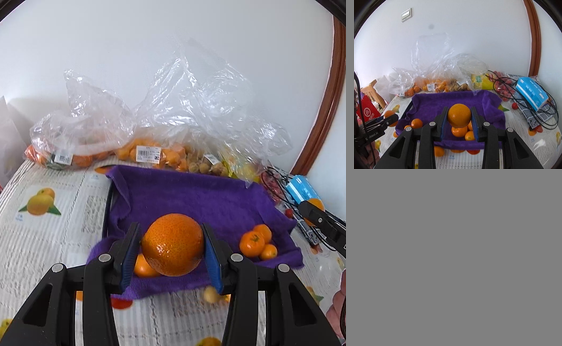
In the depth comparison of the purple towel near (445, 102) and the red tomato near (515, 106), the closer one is the red tomato.
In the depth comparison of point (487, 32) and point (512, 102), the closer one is point (512, 102).
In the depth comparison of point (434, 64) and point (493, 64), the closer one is point (434, 64).
